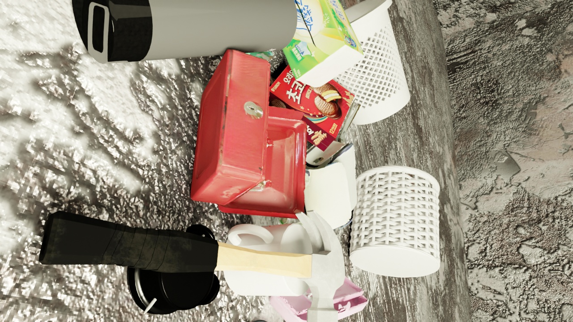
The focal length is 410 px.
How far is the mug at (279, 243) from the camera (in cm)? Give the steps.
Opposite edges: (227, 242), (310, 242)
Actual size ≈ 11.0 cm
Size in the image = 310 − 227 = 83 px
Distance from the camera = focal length × actual size / size in the image = 410 × 11.0 / 83 = 54.3 cm
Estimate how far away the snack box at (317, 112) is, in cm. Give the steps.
Opposite edges: (271, 74), (342, 126)
Actual size ≈ 15.3 cm
Size in the image = √((342 − 271)² + (126 − 74)²) = 88 px
Distance from the camera = focal length × actual size / size in the image = 410 × 15.3 / 88 = 71.3 cm
